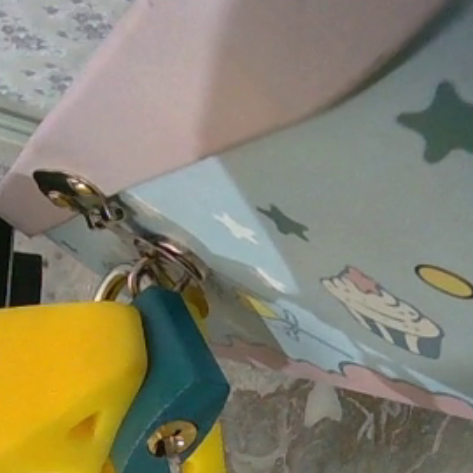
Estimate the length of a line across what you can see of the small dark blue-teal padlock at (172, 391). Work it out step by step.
True size: about 1.4 cm
Edges: (140, 387), (225, 399)
Size in the image = sqrt((225 - 140)^2 + (399 - 387)^2) = 86 px
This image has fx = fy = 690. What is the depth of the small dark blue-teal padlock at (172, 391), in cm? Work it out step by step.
Distance from the camera = focal length * true size / size in the image = 690 * 1.4 / 86 = 11.2 cm
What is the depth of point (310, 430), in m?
0.23
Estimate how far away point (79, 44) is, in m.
0.74
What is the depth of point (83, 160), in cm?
10.2
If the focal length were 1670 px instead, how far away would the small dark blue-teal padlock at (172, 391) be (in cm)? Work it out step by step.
Distance from the camera = focal length * true size / size in the image = 1670 * 1.4 / 86 = 27.2 cm
